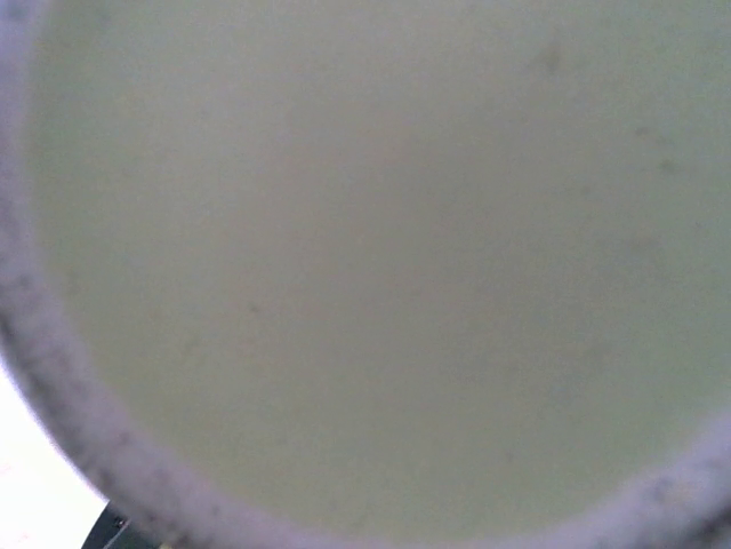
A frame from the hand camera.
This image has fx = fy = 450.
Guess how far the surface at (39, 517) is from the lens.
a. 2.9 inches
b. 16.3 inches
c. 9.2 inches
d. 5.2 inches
b.
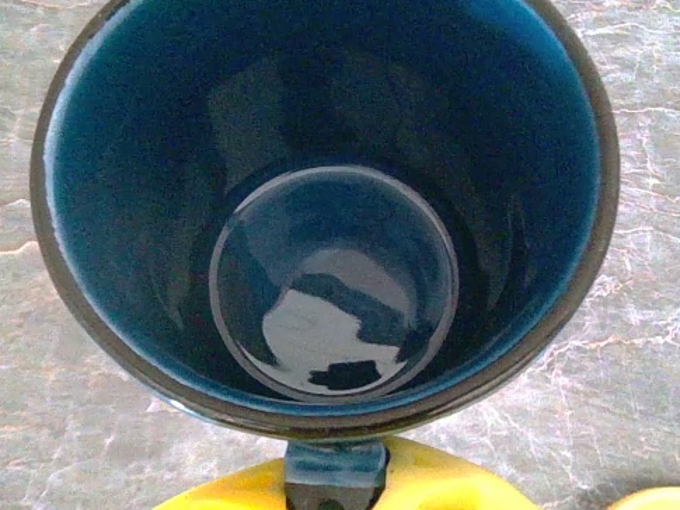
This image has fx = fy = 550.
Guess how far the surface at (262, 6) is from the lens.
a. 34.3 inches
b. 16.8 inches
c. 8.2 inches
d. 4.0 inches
d.
